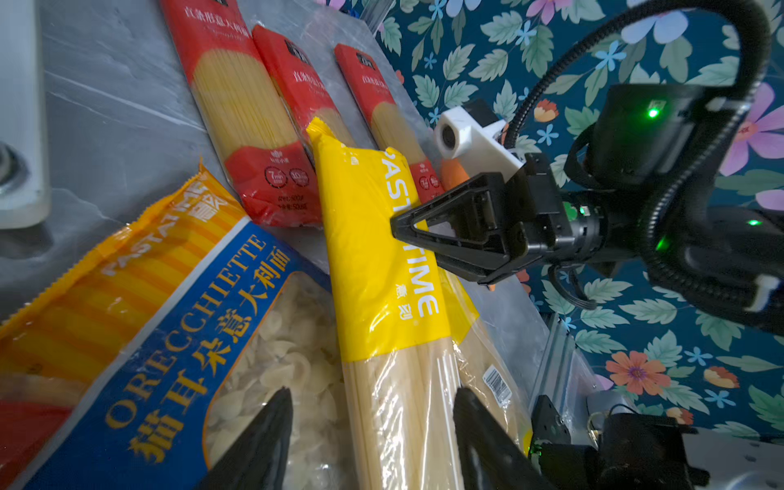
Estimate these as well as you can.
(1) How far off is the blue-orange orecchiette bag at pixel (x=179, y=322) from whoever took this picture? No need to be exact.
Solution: The camera is 15 cm from the blue-orange orecchiette bag at pixel (x=179, y=322).
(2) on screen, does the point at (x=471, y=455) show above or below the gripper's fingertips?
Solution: The point at (x=471, y=455) appears below the gripper's fingertips in the photo.
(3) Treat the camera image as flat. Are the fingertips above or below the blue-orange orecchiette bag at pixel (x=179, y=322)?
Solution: The fingertips appear below the blue-orange orecchiette bag at pixel (x=179, y=322) in the camera image.
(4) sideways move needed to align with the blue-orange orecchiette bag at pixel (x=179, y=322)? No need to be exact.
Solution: Probably 11 cm to the left.
